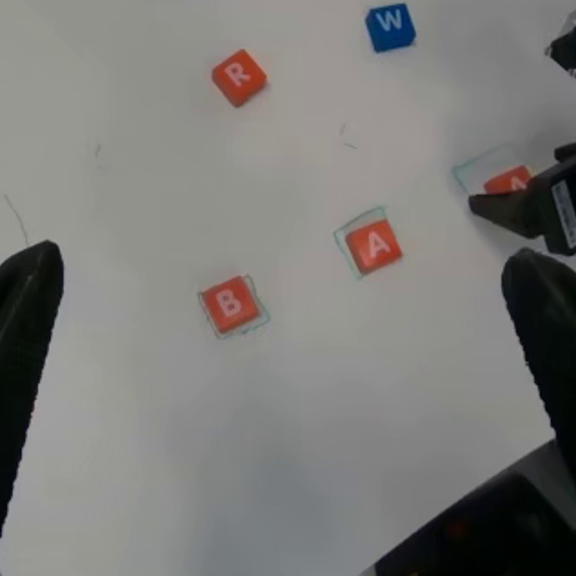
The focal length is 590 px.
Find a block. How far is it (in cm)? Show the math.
Position in the image: (240, 79)
Edge pixels: (225, 61), (253, 94)
Span in pixels = √((253 − 225)² + (94 − 61)²) = 43 px
Actual span ≈ 3.2 cm
Distance = focal length × actual span / span in pixels = 590 × 3.2 / 43 = 43.9 cm
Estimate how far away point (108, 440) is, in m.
0.40
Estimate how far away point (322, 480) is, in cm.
40.1
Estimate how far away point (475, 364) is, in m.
0.42
